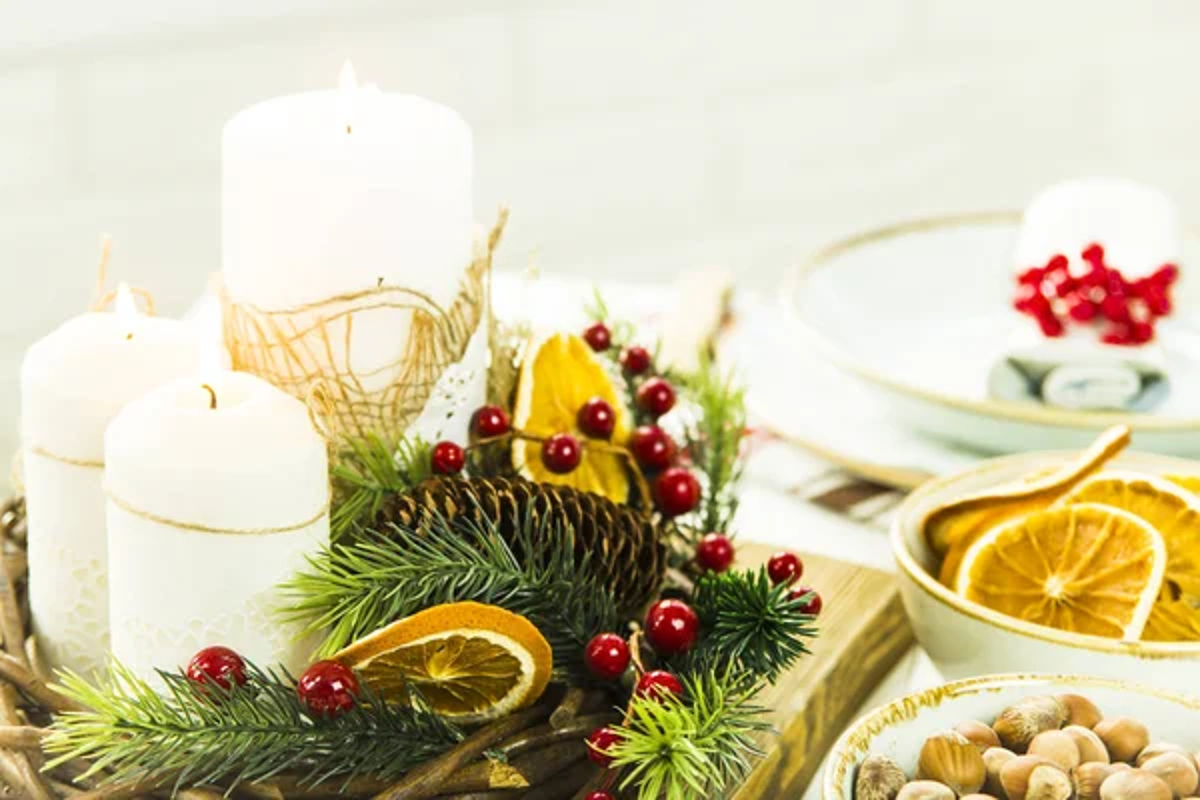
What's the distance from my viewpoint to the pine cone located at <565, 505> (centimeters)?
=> 77.8 cm
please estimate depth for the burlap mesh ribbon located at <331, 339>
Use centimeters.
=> 77.5 cm
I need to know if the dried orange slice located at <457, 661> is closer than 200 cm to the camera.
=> yes
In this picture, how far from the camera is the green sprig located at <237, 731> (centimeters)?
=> 70.5 cm
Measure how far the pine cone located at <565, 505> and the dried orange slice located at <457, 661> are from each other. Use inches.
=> 2.7 in
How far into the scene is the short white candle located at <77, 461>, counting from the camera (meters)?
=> 0.766 m
